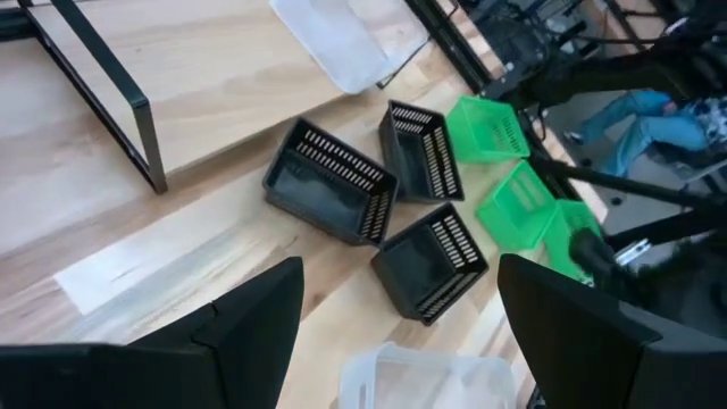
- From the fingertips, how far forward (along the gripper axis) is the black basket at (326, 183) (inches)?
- ~15.1 inches
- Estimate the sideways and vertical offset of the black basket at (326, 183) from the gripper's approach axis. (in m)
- Left 0.067 metres, down 0.084 metres
